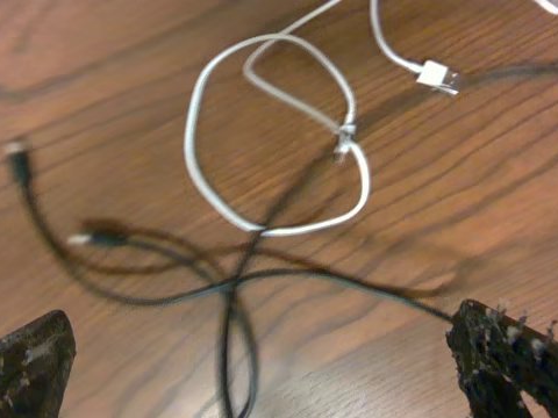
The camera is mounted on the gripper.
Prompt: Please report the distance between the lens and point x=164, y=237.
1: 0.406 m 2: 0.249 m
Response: 2: 0.249 m

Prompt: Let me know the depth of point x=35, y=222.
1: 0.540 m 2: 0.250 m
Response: 2: 0.250 m

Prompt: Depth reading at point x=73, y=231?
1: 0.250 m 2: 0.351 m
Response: 1: 0.250 m

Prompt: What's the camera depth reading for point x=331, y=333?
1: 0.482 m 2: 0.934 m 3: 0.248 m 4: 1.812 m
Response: 3: 0.248 m

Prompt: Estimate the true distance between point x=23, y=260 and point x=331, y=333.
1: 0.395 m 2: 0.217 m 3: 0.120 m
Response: 2: 0.217 m

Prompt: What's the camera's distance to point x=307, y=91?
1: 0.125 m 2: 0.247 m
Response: 2: 0.247 m

